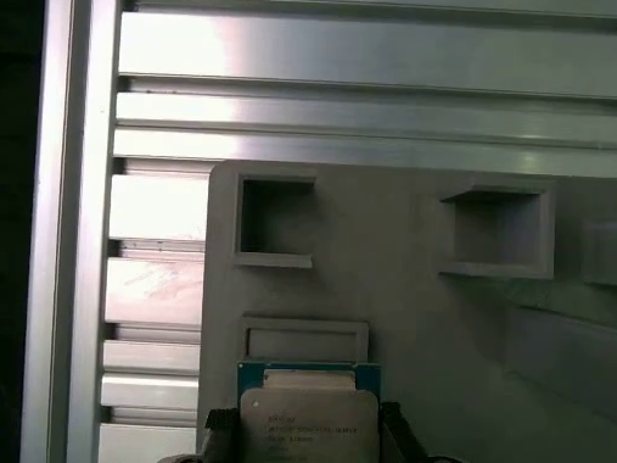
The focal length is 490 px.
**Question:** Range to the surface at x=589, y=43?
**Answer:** 9.6in

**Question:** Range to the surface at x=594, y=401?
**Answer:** 6.7in

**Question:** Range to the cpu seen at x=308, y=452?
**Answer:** 5.7in

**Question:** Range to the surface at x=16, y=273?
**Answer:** 40.6in

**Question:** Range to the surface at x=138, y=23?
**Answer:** 9.1in

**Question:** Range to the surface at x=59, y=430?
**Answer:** 8.8in

